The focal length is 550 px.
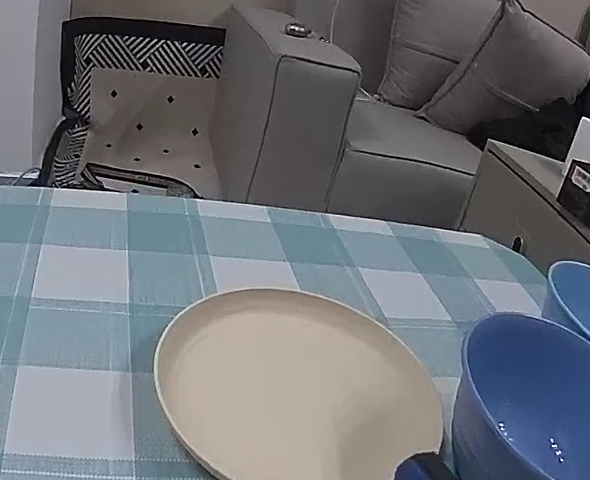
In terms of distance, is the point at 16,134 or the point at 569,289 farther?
the point at 16,134

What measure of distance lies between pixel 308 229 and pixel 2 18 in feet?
3.242

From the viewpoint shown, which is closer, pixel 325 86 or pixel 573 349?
pixel 573 349

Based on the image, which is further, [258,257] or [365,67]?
[365,67]

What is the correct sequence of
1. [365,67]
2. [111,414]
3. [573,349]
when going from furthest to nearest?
[365,67] > [573,349] > [111,414]

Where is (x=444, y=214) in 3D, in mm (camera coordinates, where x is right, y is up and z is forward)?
(366, 67, 1295)

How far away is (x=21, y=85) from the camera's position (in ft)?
3.887

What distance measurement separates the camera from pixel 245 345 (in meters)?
0.393

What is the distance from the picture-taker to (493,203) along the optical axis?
39.63 inches

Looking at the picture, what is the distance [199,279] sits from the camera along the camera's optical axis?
0.461 metres

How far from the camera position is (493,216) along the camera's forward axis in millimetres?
1006

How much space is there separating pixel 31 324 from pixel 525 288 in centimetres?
53.9

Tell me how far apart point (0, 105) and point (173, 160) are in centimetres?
67.0

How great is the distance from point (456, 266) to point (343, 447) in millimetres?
328

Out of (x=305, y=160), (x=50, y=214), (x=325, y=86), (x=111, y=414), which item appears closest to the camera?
(x=111, y=414)

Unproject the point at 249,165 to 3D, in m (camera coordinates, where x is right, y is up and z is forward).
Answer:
(-0.101, 0.169, 1.244)

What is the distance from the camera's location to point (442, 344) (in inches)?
18.66

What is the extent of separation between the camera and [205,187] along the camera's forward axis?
5.365 ft

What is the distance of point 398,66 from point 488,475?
150.6cm

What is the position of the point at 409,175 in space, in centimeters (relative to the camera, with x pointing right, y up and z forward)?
(26.6, 14.8, 123.8)

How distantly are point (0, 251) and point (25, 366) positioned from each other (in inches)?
5.71

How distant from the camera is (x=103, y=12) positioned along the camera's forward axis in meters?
1.627

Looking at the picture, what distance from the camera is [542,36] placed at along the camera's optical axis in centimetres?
133.4
